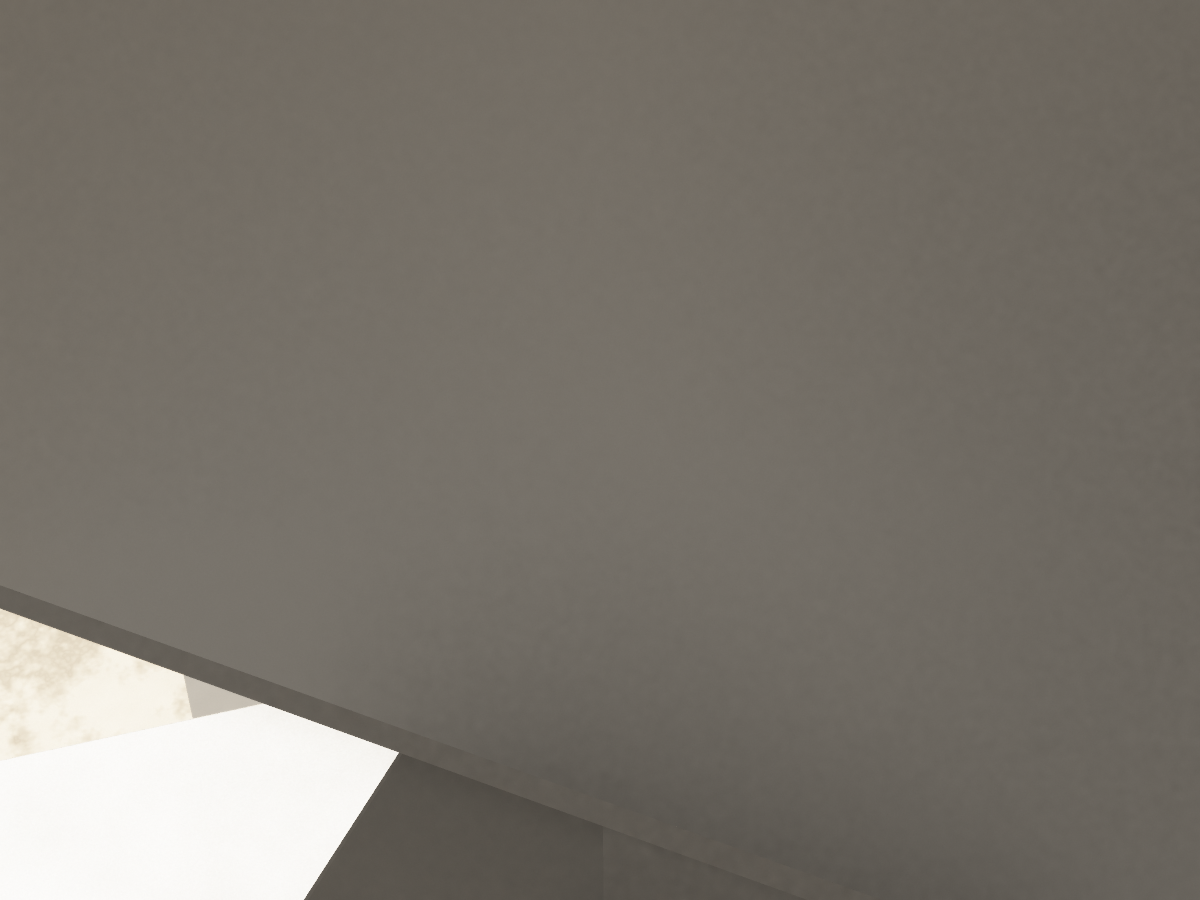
In terms of distance from the camera, does the spot at 501,797 exceed the spot at 772,45?

yes

From this vantage point, how far off is the spot at 715,136, in cm? Use a full sentence.

From where the picture was taken, the spot at 715,136 is about 37.2 cm away.

Does the camera see the spot at 400,890 at a greater distance than the spot at 836,877?

yes

Is it the spot at 597,826 or the spot at 404,703 that's farther from the camera? Use a full sentence.

Comparing the spot at 597,826 with the spot at 404,703, the object at greater depth is the spot at 597,826.

The spot at 715,136 is how far from the spot at 597,826, in cm? Use a full sentence.

A string stretched from the spot at 597,826 to the spot at 715,136 would measure 28.6 cm.

distance from the spot at 400,890 to the spot at 772,45, in cm? Use a full sentence.

In the real scene, the spot at 400,890 and the spot at 772,45 are separated by 31.4 cm, point to point.

